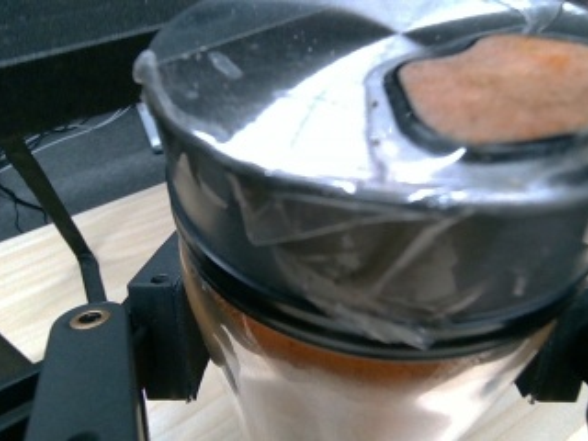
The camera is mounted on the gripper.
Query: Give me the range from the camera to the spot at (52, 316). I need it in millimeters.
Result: approximately 313 millimeters
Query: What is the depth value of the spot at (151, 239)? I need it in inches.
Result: approximately 14.6 inches
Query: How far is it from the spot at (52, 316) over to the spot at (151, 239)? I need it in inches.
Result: approximately 3.9 inches
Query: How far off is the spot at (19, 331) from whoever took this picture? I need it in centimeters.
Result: approximately 30.4 centimeters
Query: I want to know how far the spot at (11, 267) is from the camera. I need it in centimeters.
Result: approximately 35.4 centimeters
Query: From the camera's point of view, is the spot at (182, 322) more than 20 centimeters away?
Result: no
